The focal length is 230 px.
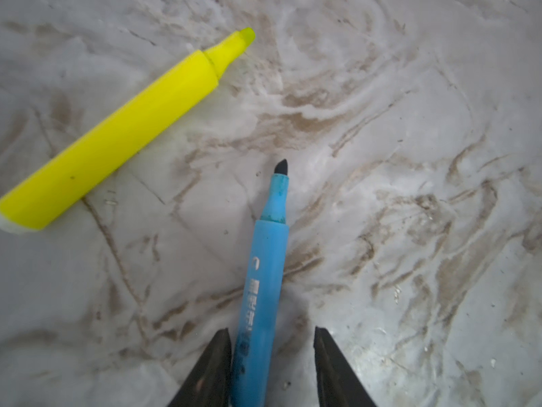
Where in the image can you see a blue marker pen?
(266, 268)

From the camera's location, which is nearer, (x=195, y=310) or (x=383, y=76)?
(x=195, y=310)

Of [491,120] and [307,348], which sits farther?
[491,120]

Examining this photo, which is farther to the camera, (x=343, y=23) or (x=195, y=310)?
(x=343, y=23)

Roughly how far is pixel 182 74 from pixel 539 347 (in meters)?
0.209

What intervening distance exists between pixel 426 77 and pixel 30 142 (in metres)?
0.189

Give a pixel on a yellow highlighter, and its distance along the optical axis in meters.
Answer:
(111, 141), 0.092 meters

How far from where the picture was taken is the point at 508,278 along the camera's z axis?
11.3 centimetres

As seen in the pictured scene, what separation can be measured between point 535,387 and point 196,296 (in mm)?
172

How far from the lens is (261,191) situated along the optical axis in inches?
4.21

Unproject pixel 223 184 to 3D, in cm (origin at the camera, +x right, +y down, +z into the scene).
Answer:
(-2.2, -0.8, 10.6)

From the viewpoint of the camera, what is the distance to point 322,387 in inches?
3.03

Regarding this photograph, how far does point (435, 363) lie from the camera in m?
0.105

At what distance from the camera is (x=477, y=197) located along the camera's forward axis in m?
0.116

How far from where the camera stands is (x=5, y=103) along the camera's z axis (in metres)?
0.102

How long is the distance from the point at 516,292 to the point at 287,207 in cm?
12.4

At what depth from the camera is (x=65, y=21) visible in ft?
0.355

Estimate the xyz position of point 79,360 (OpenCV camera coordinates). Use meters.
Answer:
(-0.079, 0.060, 0.093)

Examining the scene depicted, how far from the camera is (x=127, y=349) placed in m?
0.095
